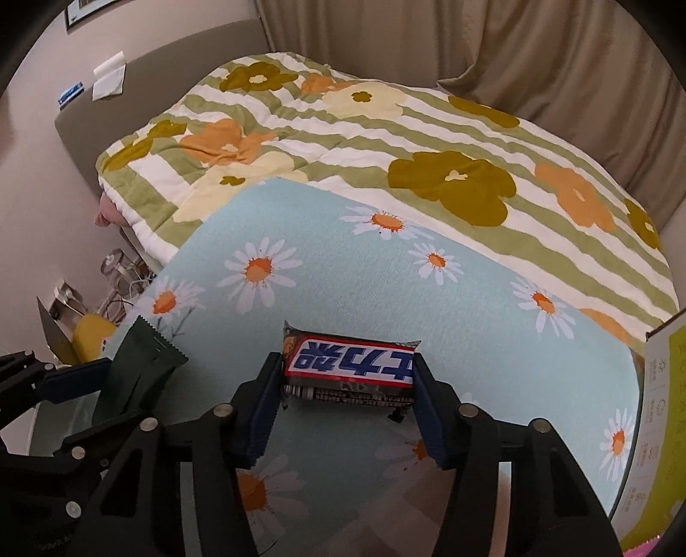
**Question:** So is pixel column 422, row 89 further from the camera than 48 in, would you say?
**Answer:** No

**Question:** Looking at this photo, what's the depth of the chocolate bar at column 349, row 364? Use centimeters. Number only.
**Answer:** 10.7

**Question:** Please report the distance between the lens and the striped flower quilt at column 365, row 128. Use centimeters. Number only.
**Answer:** 60.0

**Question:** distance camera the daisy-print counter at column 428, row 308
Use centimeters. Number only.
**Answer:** 14.4

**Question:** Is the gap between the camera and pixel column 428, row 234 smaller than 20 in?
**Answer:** Yes

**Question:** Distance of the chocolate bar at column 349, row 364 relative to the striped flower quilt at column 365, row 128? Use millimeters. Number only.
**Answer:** 683

